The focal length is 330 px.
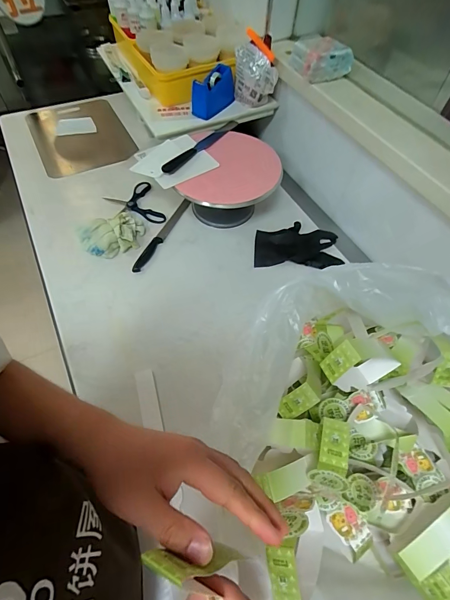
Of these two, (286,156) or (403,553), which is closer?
(403,553)

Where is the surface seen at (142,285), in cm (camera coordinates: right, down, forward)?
(-20.4, -3.6, 80.9)

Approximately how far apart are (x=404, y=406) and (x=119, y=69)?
1.190m

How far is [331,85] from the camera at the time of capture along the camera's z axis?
2.672 feet

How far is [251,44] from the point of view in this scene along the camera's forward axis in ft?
2.906

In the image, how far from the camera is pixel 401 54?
3.308 feet

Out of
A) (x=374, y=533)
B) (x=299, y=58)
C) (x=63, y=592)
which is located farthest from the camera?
(x=299, y=58)

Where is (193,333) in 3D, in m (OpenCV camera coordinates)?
(-0.071, 0.077, 0.741)

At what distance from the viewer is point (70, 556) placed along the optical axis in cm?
29.2

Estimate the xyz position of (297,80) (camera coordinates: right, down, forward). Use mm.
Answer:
(182, -554, 828)

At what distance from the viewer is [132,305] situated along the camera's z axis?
784 mm

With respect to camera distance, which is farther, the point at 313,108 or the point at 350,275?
the point at 313,108

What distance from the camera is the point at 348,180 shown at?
905mm

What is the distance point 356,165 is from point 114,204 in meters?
0.665

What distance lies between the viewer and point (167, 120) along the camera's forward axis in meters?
0.901

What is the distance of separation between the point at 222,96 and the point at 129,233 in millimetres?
472

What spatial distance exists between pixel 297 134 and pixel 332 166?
152mm

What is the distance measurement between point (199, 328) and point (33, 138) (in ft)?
2.951

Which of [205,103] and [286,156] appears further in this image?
[286,156]

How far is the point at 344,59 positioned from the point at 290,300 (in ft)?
2.186

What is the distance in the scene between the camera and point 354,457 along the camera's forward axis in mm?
549

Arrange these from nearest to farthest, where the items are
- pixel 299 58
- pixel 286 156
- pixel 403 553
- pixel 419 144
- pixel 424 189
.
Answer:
pixel 403 553 → pixel 424 189 → pixel 419 144 → pixel 299 58 → pixel 286 156

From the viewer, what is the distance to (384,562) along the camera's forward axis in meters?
0.519
